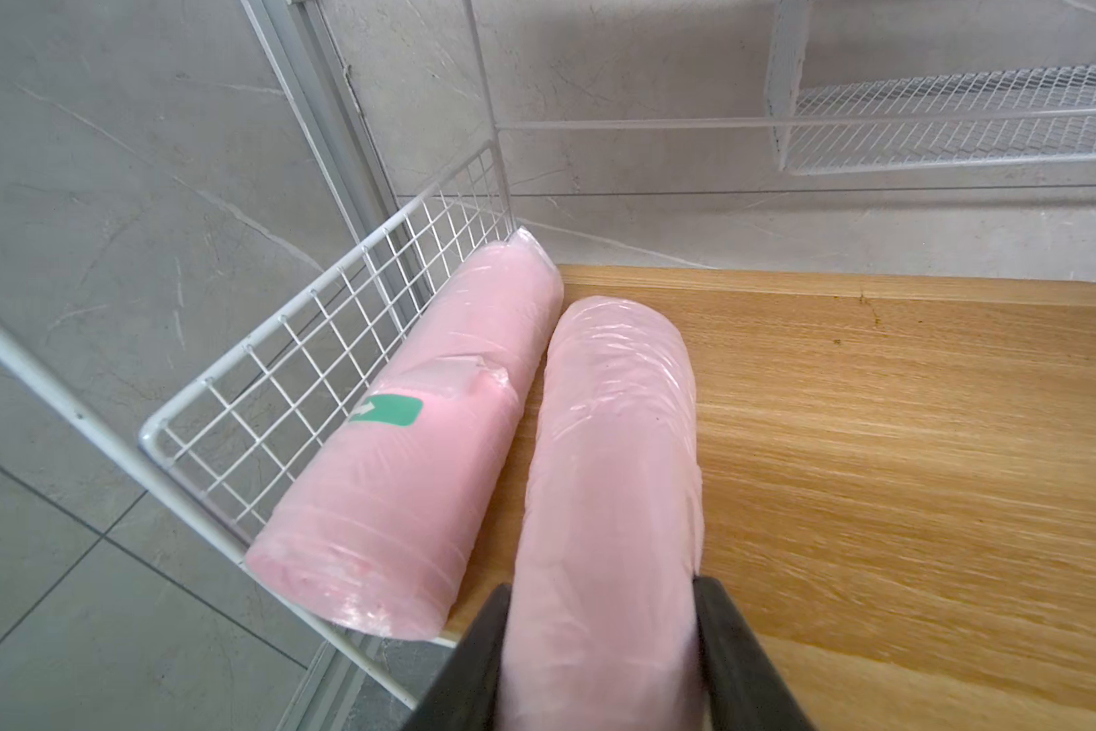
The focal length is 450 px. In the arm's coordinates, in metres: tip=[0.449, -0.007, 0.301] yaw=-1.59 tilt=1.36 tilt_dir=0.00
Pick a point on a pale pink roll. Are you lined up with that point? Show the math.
Pale pink roll: pixel (361, 549)
Spot straight below the gripper: (605, 611)
Gap right in the image ≈ -0.058 m
Gap up in the image ≈ 0.016 m
Image right, in the arm's axes = (cos(yaw), sin(yaw)) = (cos(-1.59), sin(-1.59)) = (-0.019, -1.000)
Image up, in the arm's axes = (-sin(yaw), cos(yaw)) = (1.000, -0.019)
Move = gap right × image right + gap up × image up = -0.058 × (-0.019, -1.000) + 0.016 × (1.000, -0.019) = (0.017, 0.058) m
New position = tip + move = (0.449, -0.007) + (0.017, 0.058) = (0.466, 0.051) m
Length of the move = √(0.017² + 0.058²) = 0.060 m
Lined up (within 0.02 m)? 0.060 ≥ 0.02, so no
